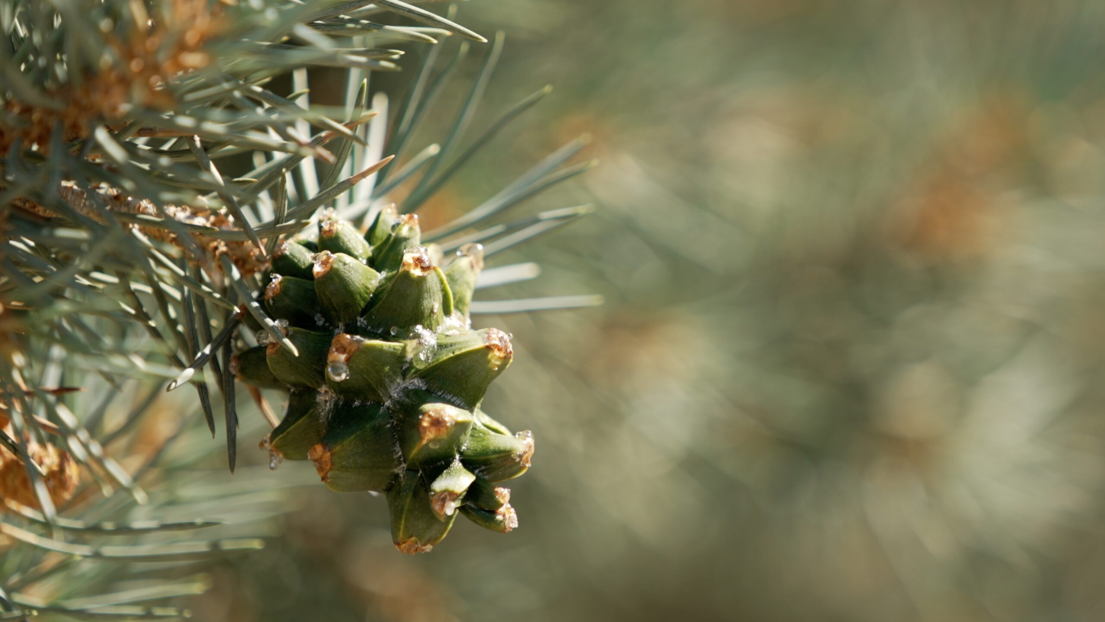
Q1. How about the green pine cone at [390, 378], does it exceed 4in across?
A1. No.

